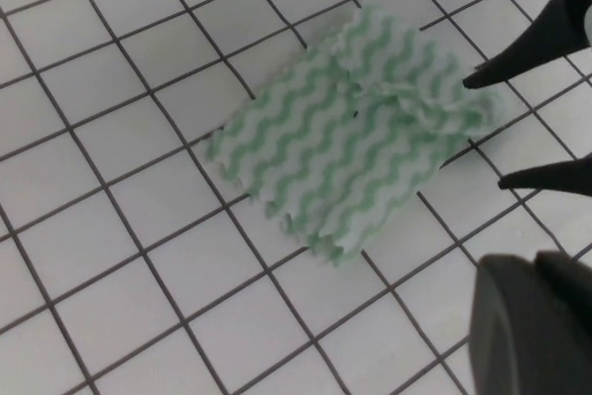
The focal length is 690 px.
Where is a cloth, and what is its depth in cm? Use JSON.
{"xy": [345, 134], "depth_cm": 38.7}
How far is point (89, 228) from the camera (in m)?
0.346
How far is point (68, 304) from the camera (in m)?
0.327
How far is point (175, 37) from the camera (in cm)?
40.9
